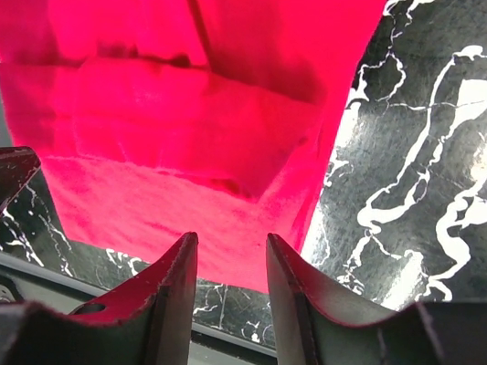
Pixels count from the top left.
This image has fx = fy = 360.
Input: Tell me whether the jaws would still fall short of the red fabric near x=177, y=99 once pushed 3 centimetres along their axis.
Output: yep
Input: L/R offset to the red fabric near x=177, y=99 from the tips, in cm? Answer in a sentence.
Output: The horizontal offset in the image from the tool tip to the red fabric near x=177, y=99 is 2.4 centimetres to the left.
